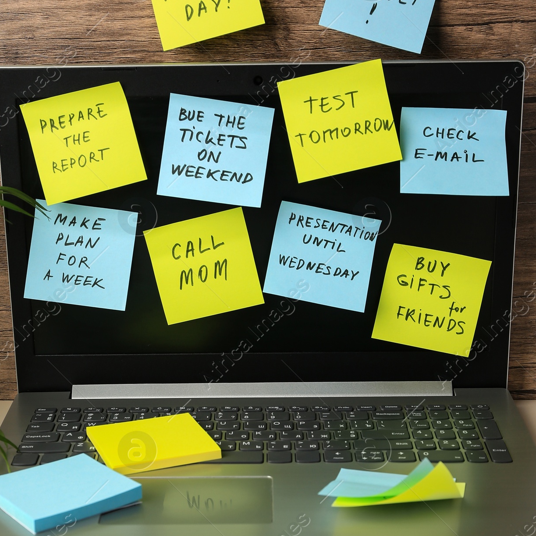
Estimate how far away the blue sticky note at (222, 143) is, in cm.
81.3
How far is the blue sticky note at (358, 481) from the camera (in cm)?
64.5
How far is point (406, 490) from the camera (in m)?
0.62
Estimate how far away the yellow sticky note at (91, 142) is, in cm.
80.9
